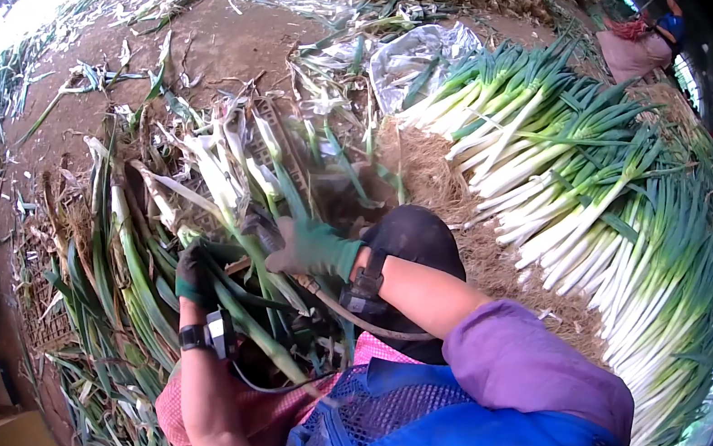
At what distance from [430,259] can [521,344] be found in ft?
0.691

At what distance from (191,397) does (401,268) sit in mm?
340

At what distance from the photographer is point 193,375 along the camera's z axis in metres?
0.291

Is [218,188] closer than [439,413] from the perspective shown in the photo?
No

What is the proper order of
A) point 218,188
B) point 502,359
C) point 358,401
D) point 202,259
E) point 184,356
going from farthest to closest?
point 218,188
point 202,259
point 184,356
point 358,401
point 502,359

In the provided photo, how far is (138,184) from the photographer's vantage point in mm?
527

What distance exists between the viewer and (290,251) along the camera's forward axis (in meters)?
0.382

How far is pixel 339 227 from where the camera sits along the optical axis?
0.846m

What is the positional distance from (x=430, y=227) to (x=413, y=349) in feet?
0.649

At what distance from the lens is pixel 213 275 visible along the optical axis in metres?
0.392

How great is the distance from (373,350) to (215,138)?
22.34 inches

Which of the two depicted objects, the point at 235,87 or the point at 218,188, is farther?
the point at 235,87

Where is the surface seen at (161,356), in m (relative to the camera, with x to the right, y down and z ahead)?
(-0.446, 0.302, 0.469)

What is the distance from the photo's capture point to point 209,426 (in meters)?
0.247

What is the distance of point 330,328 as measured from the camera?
2.404 ft

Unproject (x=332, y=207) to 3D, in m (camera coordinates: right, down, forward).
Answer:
(-0.075, -0.050, 0.884)

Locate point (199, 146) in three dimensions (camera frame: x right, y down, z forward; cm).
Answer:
(-35.9, -18.4, 55.6)

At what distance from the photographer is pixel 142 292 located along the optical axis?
0.439 m

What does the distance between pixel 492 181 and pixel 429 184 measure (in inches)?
7.42

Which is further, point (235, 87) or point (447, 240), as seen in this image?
point (235, 87)

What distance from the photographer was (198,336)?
1.069 feet

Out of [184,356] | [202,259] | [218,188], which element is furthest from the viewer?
[218,188]

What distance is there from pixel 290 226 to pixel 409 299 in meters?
0.201
